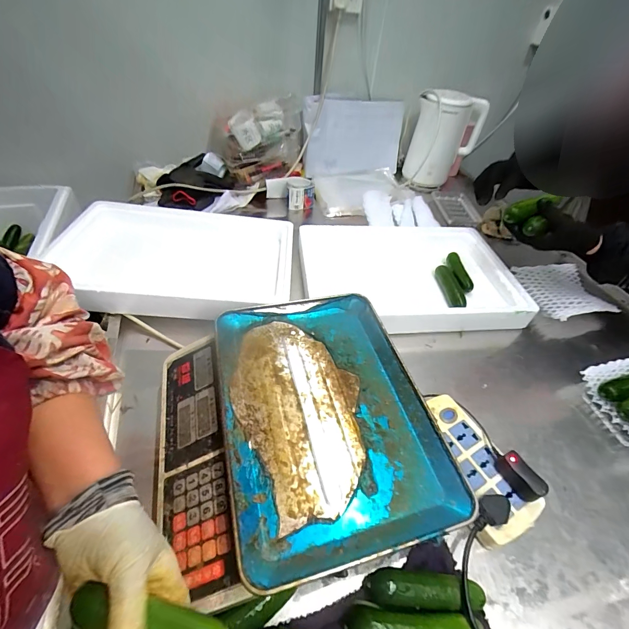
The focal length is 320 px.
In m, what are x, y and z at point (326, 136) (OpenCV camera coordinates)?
(0.035, -0.526, 0.949)

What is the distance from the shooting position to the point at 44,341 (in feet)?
0.91

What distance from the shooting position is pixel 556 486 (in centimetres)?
44.6

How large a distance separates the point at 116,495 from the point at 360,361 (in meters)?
0.30

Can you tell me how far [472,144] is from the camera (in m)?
1.02

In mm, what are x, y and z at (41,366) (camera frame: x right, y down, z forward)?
(-234, 45, 275)

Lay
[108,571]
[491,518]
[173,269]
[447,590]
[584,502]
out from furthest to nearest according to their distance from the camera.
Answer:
1. [173,269]
2. [584,502]
3. [491,518]
4. [447,590]
5. [108,571]

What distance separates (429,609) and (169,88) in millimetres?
1148

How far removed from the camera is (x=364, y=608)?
0.34 meters

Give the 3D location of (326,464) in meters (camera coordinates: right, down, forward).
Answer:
(0.013, 0.164, 0.349)

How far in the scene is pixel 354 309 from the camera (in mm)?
508

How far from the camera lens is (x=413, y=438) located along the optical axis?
0.38 m

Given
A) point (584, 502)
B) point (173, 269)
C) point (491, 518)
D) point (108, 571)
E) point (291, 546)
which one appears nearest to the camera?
point (108, 571)

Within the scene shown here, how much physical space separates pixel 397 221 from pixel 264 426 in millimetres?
717

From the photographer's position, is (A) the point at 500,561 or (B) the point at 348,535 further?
(A) the point at 500,561

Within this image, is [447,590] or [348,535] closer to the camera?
[348,535]

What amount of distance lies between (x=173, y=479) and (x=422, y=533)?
0.28 meters

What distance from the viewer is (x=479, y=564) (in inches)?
15.30

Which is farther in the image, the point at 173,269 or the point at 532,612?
the point at 173,269

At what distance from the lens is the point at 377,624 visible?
317 mm

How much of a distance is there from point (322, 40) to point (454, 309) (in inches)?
30.14

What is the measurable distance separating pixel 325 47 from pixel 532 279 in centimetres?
78.8

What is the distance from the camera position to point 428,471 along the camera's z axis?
35.2 cm
